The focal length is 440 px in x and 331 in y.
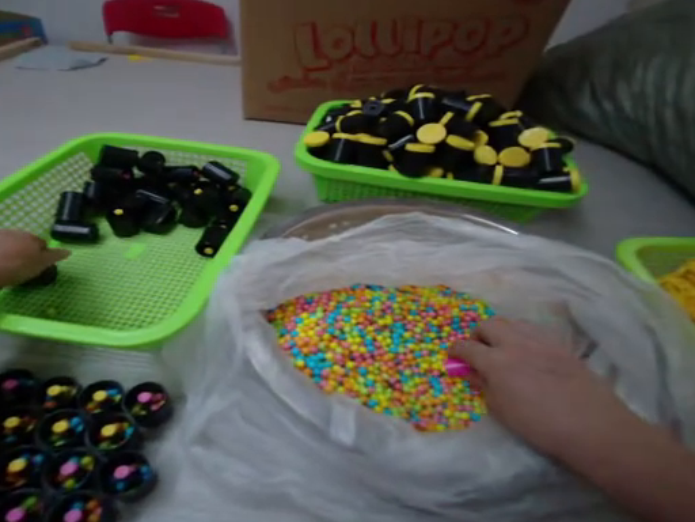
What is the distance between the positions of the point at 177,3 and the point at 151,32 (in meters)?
0.159

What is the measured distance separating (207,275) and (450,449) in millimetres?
230

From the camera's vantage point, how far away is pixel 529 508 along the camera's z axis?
0.282 metres

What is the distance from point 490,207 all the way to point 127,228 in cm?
42.4

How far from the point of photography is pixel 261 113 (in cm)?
76.1

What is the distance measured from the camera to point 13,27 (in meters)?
1.194

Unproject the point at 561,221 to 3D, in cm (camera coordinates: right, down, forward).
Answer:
(27.1, -7.0, 58.2)

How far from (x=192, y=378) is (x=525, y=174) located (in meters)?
0.443

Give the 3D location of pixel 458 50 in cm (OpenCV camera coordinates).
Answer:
(16.7, -42.6, 63.9)

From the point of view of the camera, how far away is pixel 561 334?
0.375 meters

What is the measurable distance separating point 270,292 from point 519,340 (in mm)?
183

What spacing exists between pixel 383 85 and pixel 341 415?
2.162 ft

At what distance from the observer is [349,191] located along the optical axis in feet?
1.802

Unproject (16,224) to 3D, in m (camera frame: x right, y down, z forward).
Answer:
(-0.342, -0.050, 0.418)

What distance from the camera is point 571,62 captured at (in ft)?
2.709

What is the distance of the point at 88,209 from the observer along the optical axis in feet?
1.552

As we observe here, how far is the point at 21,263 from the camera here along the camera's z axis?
31.6cm

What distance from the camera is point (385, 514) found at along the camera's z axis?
0.287 meters
